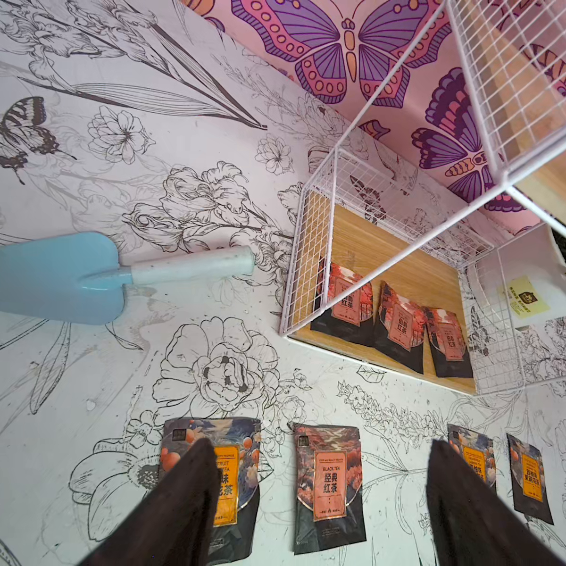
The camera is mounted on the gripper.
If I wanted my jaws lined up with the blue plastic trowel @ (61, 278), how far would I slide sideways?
left by 19.5 centimetres
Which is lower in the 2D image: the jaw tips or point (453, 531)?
point (453, 531)
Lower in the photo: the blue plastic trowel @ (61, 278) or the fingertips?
the fingertips
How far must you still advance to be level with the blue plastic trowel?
around 14.9 centimetres
